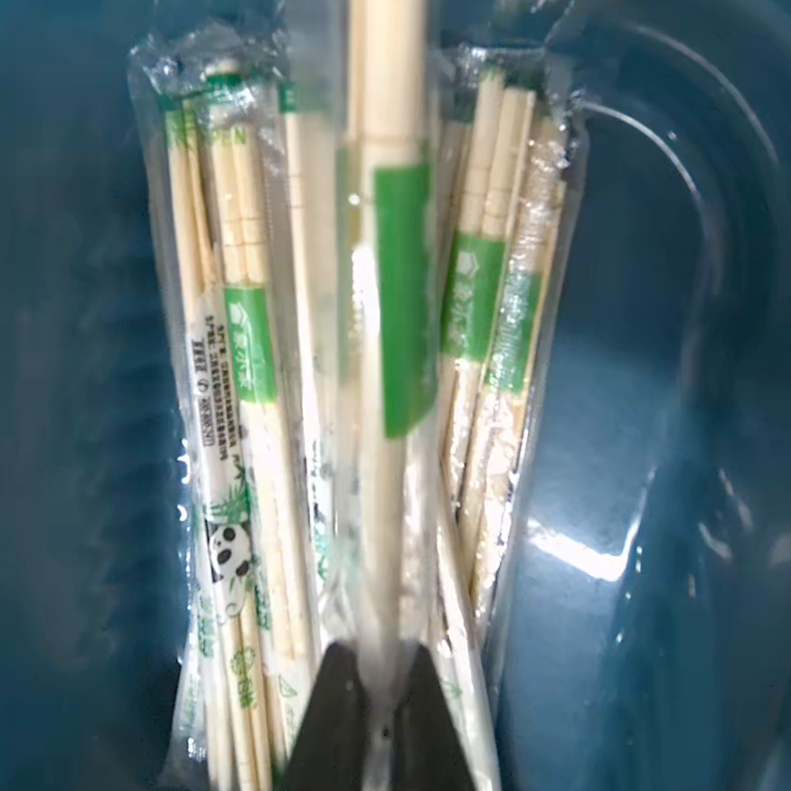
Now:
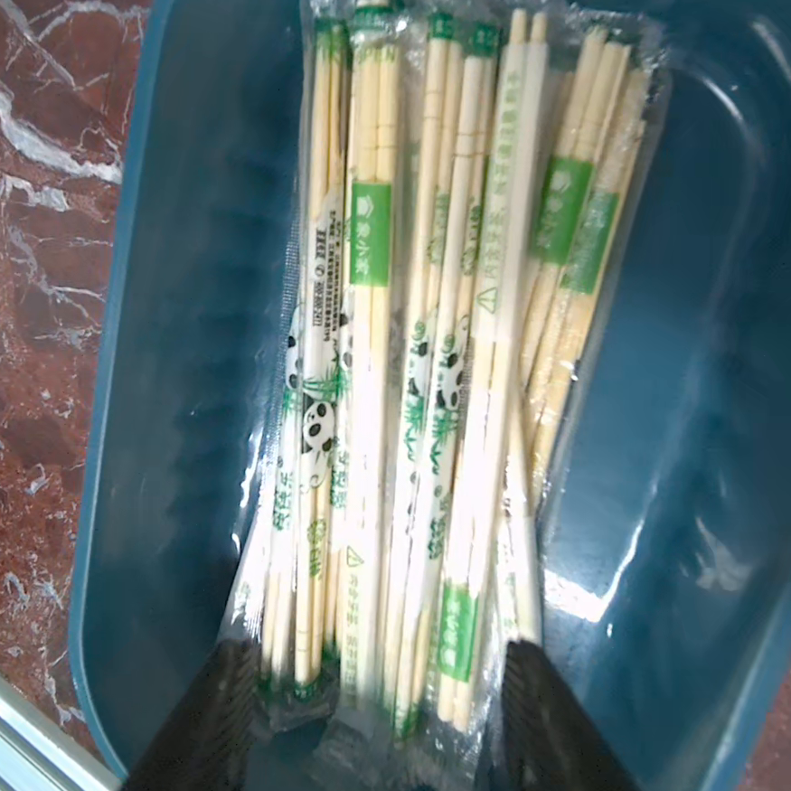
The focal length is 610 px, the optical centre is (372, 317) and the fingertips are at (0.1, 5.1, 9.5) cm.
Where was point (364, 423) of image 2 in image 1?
[276, 547]
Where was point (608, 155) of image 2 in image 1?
[522, 229]
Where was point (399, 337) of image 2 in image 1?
[300, 454]
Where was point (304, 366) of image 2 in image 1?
[203, 488]
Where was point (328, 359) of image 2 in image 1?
[230, 478]
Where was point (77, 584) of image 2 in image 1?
out of view
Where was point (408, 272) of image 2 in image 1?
[300, 382]
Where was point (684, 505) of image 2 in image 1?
[654, 644]
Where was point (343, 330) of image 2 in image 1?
[244, 444]
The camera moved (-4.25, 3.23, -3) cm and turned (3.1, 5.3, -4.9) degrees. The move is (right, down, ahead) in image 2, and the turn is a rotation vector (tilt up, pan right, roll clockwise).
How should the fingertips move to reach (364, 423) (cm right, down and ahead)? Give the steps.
Same point in image 1: (276, 547)
Lens distortion: small
Without the rotation = (276, 547) rotated by (-3.1, -5.3, 4.9) degrees = (193, 579)
Shift in x = 193 - 364 = -171 px
Pixels from centre = 193 - 372 = -179 px
Depth = (focal length * move right - pixels from centre * move ahead) / shift = (610 * (-4.25) - (-179) * (-3)) / (-171) = (-2592.5 - 537) / (-171) = -3129.5 / (-171) = 18.3 cm
Right of the camera ≈ -0.2 cm
Down from the camera ≈ 3.0 cm
Offset = (right, down, depth) - fingertips = (-0.2, 3.0, 18.3) - (0.1, 5.1, 9.5) = (-0.3, -2.1, 8.8) cm
Would the fingertips close on that exact spot? no
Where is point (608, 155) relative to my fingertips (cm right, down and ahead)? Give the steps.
Same point in image 1: (522, 229)
Lens distortion: small
Without the rotation = (522, 229) rotated by (-3.1, -5.3, 4.9) degrees = (468, 274)
Shift in x = 468 - 608 = -140 px
Pixels from centre = 468 - 372 = 96 px
Depth = (focal length * move right - pixels from centre * move ahead) / shift = (610 * (-4.25) - 96 * (-3)) / (-140) = (-2592.5 - (-288)) / (-140) = -2304.5 / (-140) = 16.5 cm
Right of the camera ≈ 6.4 cm
Down from the camera ≈ -4.0 cm
Offset = (right, down, depth) - fingertips = (6.4, -4.0, 16.5) - (0.1, 5.1, 9.5) = (6.3, -9.1, 7.0) cm
Would the fingertips close on that exact spot? no
